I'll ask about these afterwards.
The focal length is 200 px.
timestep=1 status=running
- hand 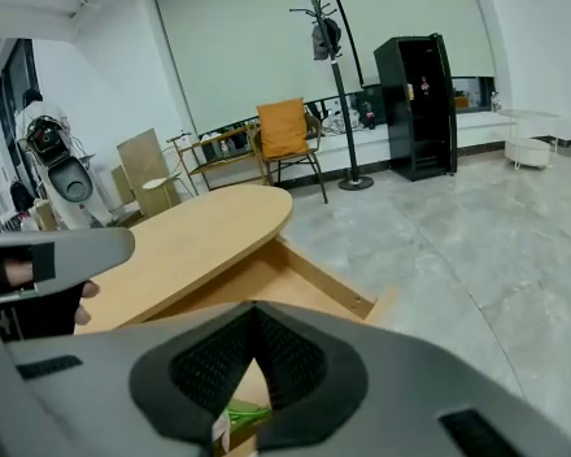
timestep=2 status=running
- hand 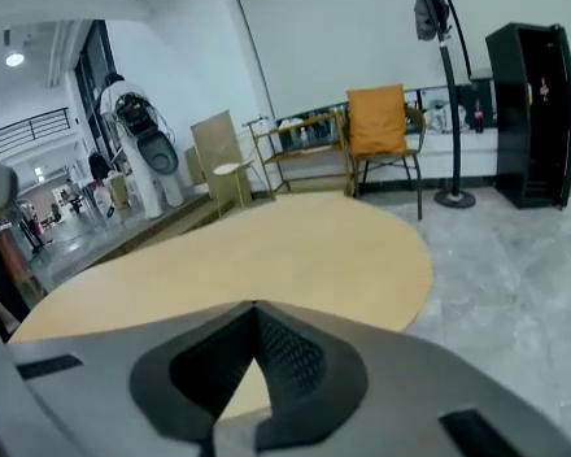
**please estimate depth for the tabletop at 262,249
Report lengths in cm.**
40.8 cm

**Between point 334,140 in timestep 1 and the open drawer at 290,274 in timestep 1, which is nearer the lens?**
the open drawer at 290,274 in timestep 1

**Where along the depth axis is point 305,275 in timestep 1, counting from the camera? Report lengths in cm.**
41.1 cm

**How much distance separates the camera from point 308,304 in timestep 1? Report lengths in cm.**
37.6 cm

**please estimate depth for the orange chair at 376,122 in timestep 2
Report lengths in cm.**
115.6 cm

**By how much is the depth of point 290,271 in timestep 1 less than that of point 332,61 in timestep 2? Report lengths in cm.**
86.0 cm

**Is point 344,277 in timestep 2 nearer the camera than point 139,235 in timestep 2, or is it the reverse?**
point 344,277 in timestep 2

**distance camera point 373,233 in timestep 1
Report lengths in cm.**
104.1 cm

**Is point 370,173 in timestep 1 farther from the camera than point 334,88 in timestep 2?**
yep

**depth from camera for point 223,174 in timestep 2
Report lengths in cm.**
153.9 cm

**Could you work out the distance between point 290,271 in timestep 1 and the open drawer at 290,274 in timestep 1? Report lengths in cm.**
0.6 cm

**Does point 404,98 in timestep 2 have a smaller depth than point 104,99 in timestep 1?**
yep

